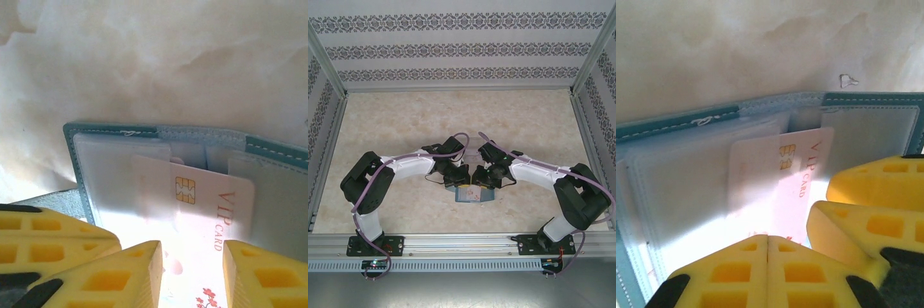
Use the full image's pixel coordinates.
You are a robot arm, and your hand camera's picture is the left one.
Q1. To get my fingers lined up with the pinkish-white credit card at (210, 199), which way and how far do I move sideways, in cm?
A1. 0.7 right

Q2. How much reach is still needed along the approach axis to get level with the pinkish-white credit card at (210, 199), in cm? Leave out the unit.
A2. 1.6

